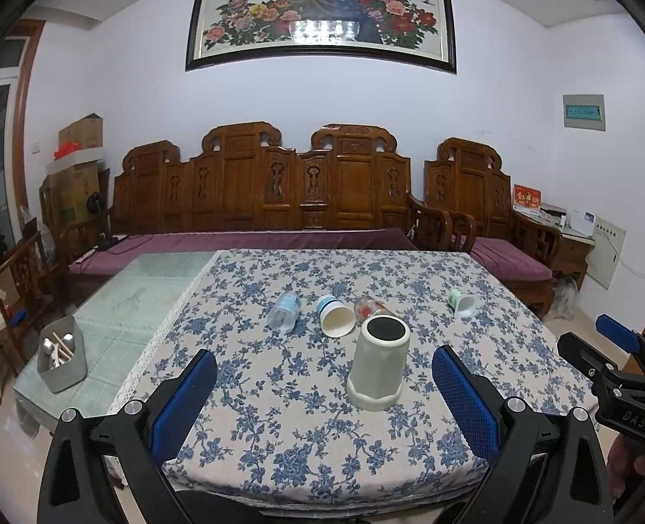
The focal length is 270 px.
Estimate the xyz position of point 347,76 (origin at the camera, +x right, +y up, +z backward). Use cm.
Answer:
(15.2, 116.7, -138.0)

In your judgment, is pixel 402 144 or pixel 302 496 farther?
pixel 402 144

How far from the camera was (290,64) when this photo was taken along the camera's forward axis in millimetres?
1346

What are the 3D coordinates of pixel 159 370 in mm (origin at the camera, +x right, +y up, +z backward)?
(-314, -203, -411)

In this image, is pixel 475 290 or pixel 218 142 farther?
pixel 218 142

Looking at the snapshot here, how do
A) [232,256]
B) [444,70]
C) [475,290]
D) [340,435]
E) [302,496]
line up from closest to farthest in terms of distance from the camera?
[302,496]
[340,435]
[475,290]
[232,256]
[444,70]

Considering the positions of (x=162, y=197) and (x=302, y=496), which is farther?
(x=162, y=197)

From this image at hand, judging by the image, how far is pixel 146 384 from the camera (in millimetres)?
371

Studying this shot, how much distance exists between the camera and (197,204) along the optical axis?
157.0 centimetres

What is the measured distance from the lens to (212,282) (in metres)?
0.74

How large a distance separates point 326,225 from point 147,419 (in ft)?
5.12

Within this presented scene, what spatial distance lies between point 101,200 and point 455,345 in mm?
2147

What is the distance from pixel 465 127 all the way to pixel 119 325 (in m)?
2.07

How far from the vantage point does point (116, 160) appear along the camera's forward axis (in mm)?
1509

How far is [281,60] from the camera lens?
1330 millimetres

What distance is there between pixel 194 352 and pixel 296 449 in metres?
0.29

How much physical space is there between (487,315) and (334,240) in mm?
924

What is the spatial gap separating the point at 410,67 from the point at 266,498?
203.4 centimetres

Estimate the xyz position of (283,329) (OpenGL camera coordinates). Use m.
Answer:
(-0.084, -0.144, -0.552)

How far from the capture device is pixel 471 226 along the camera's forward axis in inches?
40.90

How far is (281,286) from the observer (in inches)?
28.64

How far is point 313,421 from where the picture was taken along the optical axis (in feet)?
1.14

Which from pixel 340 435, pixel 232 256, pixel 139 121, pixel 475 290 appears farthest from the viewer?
pixel 139 121
